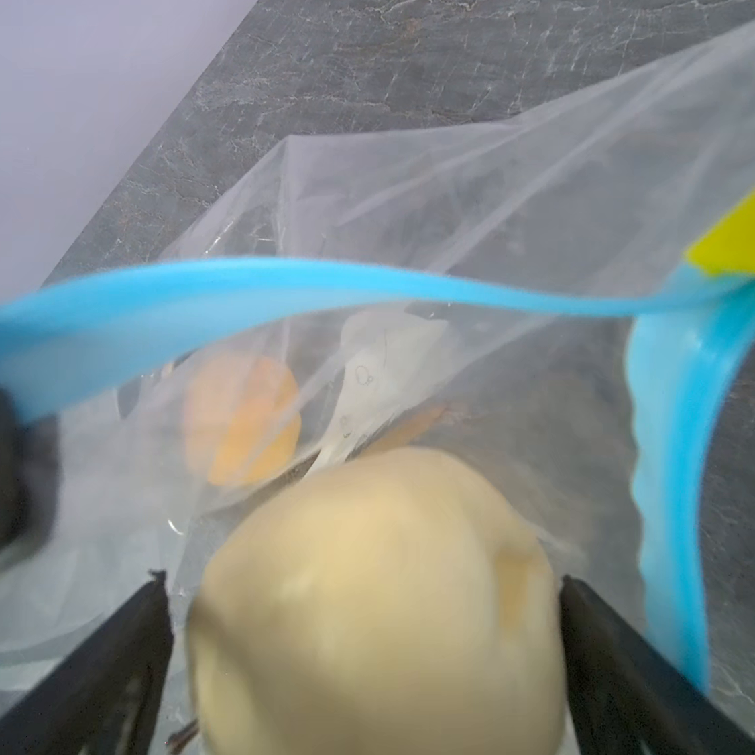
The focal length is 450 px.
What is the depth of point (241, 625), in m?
0.081
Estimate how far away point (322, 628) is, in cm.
7.6
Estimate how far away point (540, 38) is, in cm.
28.8
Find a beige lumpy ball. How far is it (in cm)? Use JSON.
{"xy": [375, 633], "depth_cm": 7.5}
